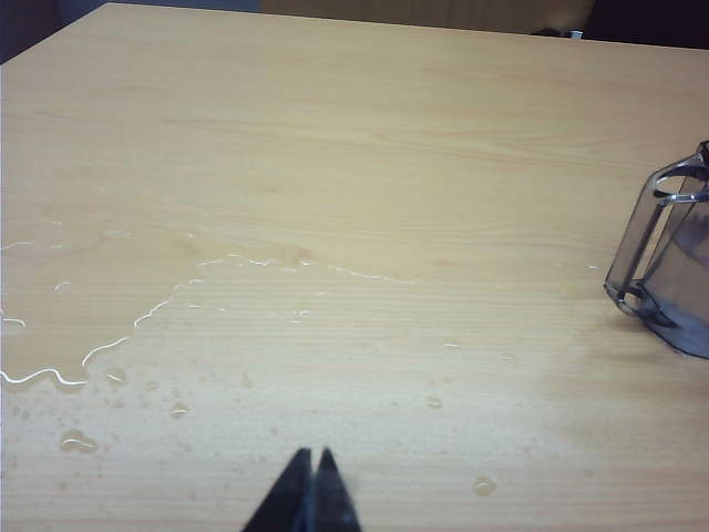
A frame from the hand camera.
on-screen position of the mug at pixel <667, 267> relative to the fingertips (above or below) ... above
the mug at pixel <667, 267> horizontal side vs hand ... right
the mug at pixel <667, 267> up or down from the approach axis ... down
